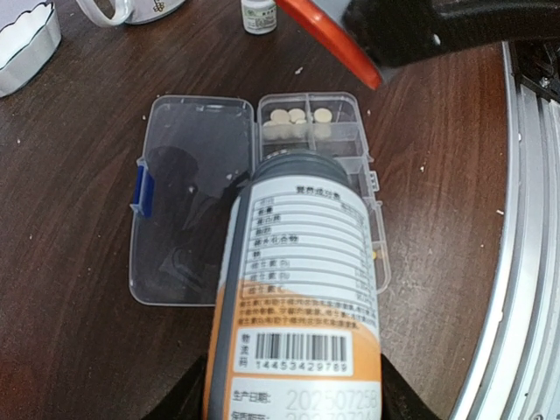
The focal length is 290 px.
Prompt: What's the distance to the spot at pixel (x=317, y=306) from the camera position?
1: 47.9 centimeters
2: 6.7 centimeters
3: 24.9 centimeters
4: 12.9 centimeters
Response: 2

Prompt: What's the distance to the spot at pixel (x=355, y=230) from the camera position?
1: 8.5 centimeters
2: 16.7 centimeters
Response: 1

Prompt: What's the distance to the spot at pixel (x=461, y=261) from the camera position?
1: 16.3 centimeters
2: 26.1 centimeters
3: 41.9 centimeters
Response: 1

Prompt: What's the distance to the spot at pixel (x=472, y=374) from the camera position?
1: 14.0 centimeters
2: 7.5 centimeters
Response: 1

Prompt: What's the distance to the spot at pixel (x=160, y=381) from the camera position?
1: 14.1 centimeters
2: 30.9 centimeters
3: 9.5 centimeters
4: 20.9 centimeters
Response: 1

